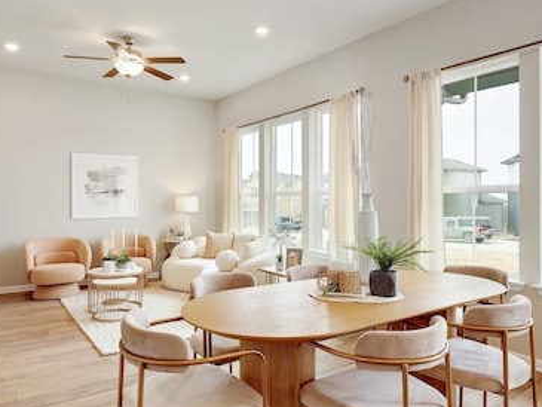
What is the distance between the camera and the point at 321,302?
2.11m

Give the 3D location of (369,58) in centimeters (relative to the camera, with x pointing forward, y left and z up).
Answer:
(470, -102, 149)

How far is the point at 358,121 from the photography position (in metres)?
4.72

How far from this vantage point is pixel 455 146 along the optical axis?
158 inches

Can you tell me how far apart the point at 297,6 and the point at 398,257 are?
9.16 ft

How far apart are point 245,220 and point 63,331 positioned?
3.49 meters

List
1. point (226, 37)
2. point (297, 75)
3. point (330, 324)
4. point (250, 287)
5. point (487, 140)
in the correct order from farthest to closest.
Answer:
point (297, 75)
point (226, 37)
point (487, 140)
point (250, 287)
point (330, 324)

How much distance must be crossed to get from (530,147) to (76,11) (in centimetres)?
403

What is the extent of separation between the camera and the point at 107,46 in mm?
5129

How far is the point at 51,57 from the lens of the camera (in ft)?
18.2

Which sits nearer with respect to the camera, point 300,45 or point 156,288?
point 300,45

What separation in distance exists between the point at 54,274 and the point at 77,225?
1228 mm

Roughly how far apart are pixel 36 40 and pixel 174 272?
10.5ft

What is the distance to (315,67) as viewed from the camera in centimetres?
548

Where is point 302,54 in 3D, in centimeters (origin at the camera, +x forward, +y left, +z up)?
(536, -37, 175)

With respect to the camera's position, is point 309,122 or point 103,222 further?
point 103,222

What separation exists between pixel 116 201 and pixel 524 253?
18.2 feet

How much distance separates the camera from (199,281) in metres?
2.51

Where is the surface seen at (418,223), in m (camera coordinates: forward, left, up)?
(4.00, -1.33, -0.19)

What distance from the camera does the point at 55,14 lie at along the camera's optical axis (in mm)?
4258

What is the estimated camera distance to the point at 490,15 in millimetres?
3619

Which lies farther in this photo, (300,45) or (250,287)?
(300,45)

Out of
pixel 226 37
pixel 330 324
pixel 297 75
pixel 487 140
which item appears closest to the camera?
pixel 330 324
